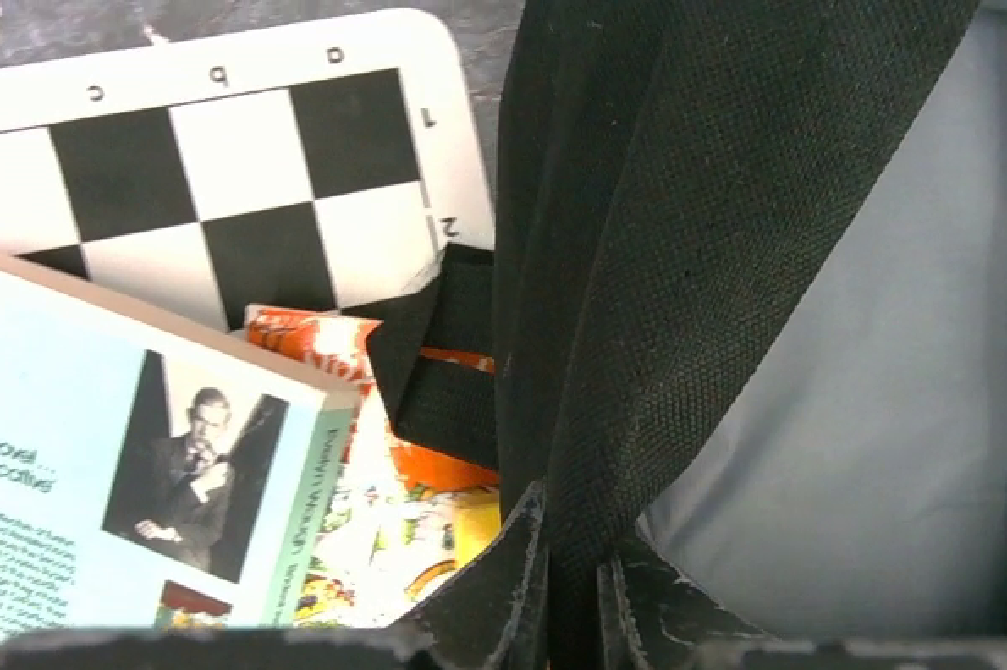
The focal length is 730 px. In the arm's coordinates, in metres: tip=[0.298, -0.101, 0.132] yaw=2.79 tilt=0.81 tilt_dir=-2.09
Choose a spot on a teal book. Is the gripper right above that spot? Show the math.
Teal book: pixel (102, 449)
Where the gripper would land: (528, 438)
Offset right in the picture ≈ -0.123 m
Offset up in the picture ≈ 0.003 m
Picture right, in the arm's axes = (cos(yaw), sin(yaw)) = (cos(2.79), sin(2.79)) = (-0.939, 0.344)
Picture up, in the arm's axes = (-sin(yaw), cos(yaw)) = (-0.344, -0.939)
Move = offset right * picture right + offset up * picture up = -0.123 * (-0.939, 0.344) + 0.003 * (-0.344, -0.939) = (0.114, -0.045) m
New position = tip + move = (0.298, -0.101) + (0.114, -0.045) = (0.412, -0.146) m
Length of the move = sqrt(0.114^2 + (-0.045)^2) = 0.123 m
Lined up (within 0.02 m)? 0.123 >= 0.02, so no
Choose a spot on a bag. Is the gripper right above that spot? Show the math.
Bag: pixel (950, 444)
Where the gripper would land: (528, 438)
Offset right in the picture ≈ 0.161 m
Offset up in the picture ≈ -0.007 m
Picture right, in the arm's axes = (cos(yaw), sin(yaw)) = (cos(2.79), sin(2.79)) = (-0.939, 0.344)
Picture up, in the arm's axes = (-sin(yaw), cos(yaw)) = (-0.344, -0.939)
Move = offset right * picture right + offset up * picture up = 0.161 * (-0.939, 0.344) + (-0.007) * (-0.344, -0.939) = (-0.149, 0.062) m
New position = tip + move = (0.298, -0.101) + (-0.149, 0.062) = (0.149, -0.039) m
Length of the move = sqrt((-0.149)^2 + 0.062^2) = 0.161 m
Lined up (within 0.02 m)? 0.161 >= 0.02, so no
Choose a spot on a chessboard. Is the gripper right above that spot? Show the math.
Chessboard: pixel (222, 173)
Where the gripper would land: (528, 438)
Offset right in the picture ≈ -0.097 m
Offset up in the picture ≈ 0.088 m
Picture right, in the arm's axes = (cos(yaw), sin(yaw)) = (cos(2.79), sin(2.79)) = (-0.939, 0.344)
Picture up, in the arm's axes = (-sin(yaw), cos(yaw)) = (-0.344, -0.939)
Move = offset right * picture right + offset up * picture up = -0.097 * (-0.939, 0.344) + 0.088 * (-0.344, -0.939) = (0.061, -0.116) m
New position = tip + move = (0.298, -0.101) + (0.061, -0.116) = (0.359, -0.217) m
Length of the move = sqrt(0.061^2 + (-0.116)^2) = 0.131 m
Lined up (within 0.02 m)? 0.131 >= 0.02, so no
